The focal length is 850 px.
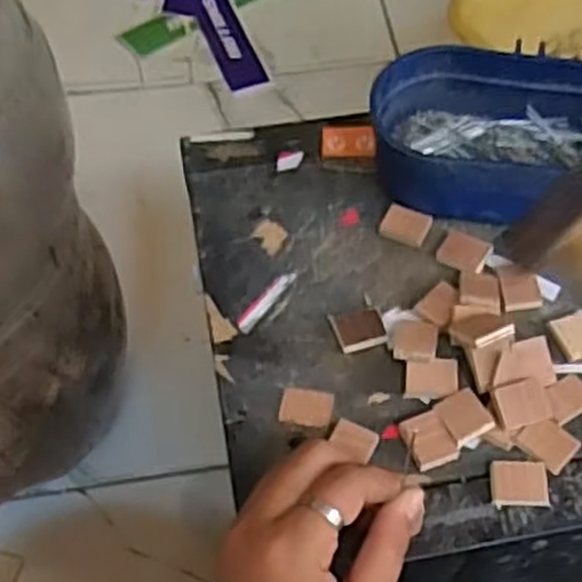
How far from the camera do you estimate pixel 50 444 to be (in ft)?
1.745

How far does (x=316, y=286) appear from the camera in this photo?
0.442 metres

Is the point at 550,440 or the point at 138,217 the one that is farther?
the point at 138,217

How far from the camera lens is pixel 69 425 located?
538 mm

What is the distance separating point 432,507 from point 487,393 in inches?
2.37

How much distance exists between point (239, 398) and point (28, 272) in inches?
5.06

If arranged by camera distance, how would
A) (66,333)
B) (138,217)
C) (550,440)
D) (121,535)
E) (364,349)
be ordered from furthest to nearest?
1. (138,217)
2. (121,535)
3. (66,333)
4. (364,349)
5. (550,440)

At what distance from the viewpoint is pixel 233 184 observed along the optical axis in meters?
0.484

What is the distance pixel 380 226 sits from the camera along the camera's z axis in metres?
0.460

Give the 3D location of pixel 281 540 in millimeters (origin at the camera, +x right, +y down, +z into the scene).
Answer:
(-3, 88, 292)

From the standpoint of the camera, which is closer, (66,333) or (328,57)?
(66,333)

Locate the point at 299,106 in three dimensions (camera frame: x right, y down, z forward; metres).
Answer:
(0.009, -0.165, 0.816)

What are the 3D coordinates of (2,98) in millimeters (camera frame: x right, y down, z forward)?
(-124, -81, 397)

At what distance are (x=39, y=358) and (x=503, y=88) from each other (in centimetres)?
29.8

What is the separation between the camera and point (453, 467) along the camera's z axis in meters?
0.375

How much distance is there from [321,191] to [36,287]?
6.29 inches

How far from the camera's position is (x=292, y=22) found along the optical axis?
0.887 m

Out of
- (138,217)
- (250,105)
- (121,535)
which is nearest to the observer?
(121,535)

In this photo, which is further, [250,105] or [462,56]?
[250,105]

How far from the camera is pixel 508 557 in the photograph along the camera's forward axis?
14.66 inches

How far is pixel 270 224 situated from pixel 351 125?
85mm

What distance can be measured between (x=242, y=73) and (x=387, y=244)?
44.6 centimetres

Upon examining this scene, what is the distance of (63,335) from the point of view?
508mm
